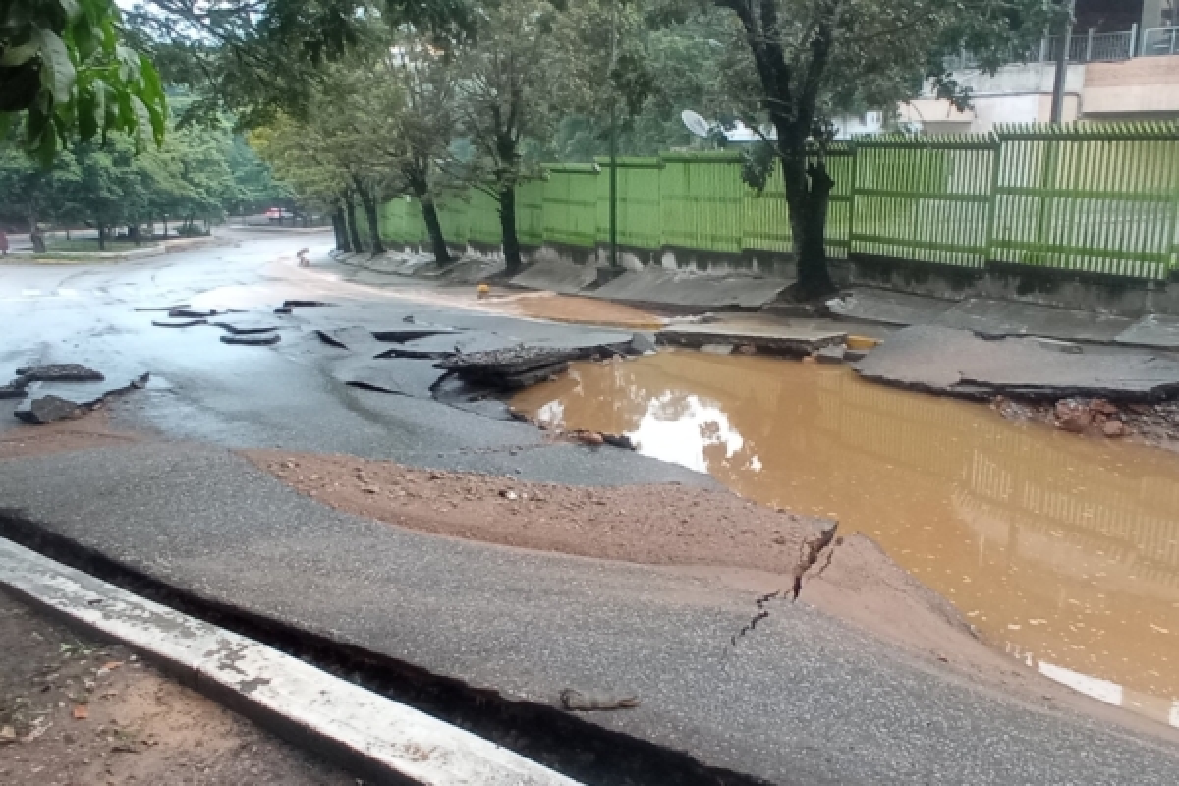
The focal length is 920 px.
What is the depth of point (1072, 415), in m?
7.812
